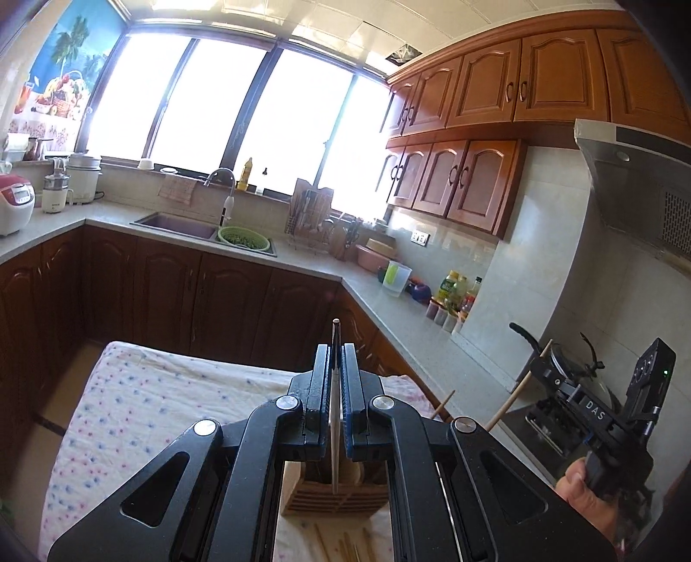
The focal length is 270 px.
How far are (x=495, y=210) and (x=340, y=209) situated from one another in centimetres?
136.1

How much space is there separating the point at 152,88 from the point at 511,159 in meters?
2.391

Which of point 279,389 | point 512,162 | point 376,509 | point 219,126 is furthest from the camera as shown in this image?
point 219,126

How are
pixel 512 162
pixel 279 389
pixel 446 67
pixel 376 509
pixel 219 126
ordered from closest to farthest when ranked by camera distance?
pixel 376 509
pixel 279 389
pixel 512 162
pixel 446 67
pixel 219 126

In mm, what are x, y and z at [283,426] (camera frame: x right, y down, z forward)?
(-15, 44, 73)

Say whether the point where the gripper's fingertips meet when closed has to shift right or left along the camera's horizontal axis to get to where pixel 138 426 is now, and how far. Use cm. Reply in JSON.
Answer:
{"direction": "left", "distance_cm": 31.8}

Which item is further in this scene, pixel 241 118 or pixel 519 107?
pixel 241 118

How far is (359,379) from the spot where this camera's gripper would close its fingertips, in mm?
38

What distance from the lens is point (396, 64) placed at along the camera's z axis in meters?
1.505

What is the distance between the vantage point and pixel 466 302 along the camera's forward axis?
3.970 feet

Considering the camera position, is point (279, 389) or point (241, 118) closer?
point (279, 389)

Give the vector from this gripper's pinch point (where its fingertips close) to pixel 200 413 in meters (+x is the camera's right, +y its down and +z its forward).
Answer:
(-0.237, 0.196, 0.267)

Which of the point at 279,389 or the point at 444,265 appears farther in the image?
the point at 444,265

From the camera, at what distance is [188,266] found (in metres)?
1.144

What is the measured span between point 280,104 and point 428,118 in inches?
45.28

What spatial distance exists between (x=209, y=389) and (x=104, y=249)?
108.4 cm

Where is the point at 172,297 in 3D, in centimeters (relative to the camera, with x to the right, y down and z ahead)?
(-79.7, 6.4, 115.8)

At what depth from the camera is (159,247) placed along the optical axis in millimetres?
1065

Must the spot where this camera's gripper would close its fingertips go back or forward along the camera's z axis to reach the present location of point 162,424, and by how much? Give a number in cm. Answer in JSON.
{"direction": "forward", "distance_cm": 20.4}

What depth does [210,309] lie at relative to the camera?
1244 mm

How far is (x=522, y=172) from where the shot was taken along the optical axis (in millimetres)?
811

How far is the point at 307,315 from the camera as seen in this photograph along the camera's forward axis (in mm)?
1413

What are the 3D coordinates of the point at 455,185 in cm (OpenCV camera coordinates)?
(59.3, -47.5, 112.5)

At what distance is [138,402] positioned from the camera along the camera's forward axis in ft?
1.139

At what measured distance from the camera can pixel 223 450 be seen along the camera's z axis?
0.061 m

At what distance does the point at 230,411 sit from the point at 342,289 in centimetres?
98.7

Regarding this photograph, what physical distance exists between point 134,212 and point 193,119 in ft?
2.860
